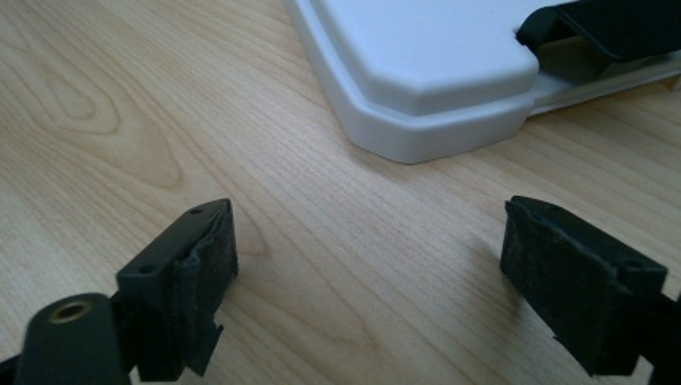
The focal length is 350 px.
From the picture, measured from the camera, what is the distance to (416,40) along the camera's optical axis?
0.109 meters

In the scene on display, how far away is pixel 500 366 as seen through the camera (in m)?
0.090

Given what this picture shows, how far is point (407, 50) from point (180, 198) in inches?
3.39

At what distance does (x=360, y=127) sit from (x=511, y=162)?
5.4 centimetres

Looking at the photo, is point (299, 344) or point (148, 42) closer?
point (299, 344)

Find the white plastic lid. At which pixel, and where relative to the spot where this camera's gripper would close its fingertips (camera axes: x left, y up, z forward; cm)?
(426, 55), offset (-1.7, 4.8, -0.7)

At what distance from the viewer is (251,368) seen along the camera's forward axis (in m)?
0.090

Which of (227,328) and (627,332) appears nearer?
(627,332)

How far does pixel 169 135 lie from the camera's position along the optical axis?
12.6 centimetres

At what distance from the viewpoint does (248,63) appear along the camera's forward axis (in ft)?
0.474

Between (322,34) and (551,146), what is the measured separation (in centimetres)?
9.1

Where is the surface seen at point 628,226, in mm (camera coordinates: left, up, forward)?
(-91, -11, 109)

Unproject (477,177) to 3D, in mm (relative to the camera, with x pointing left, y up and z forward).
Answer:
(-47, 5, 118)

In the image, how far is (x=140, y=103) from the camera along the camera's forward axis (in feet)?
0.440

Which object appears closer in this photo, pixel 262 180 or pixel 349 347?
pixel 349 347

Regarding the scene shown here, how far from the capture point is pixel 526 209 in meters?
0.079

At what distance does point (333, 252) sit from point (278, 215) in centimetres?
2.1

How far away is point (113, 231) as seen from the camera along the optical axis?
0.108 metres
